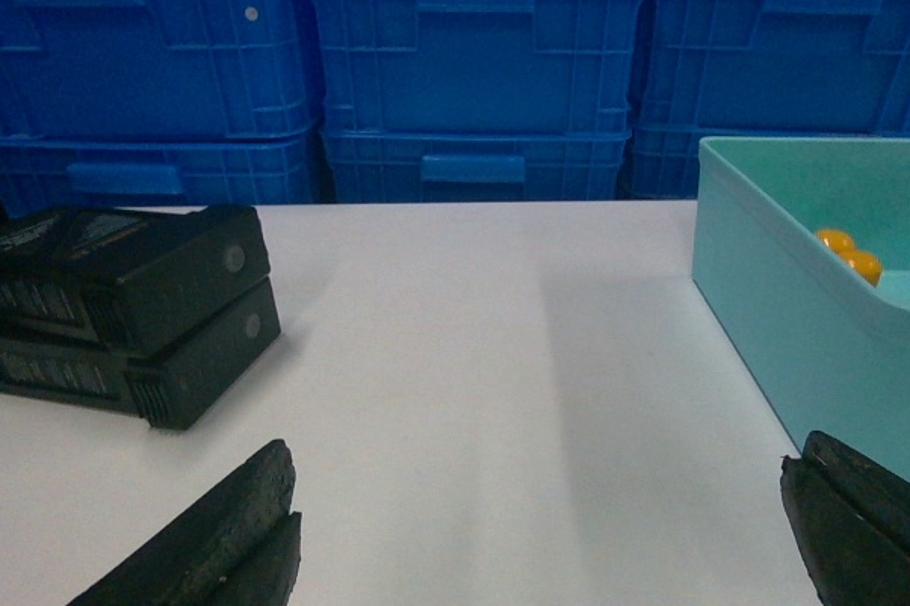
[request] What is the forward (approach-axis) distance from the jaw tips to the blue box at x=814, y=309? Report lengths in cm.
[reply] 15.2cm.
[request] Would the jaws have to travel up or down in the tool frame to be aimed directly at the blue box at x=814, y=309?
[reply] Down.
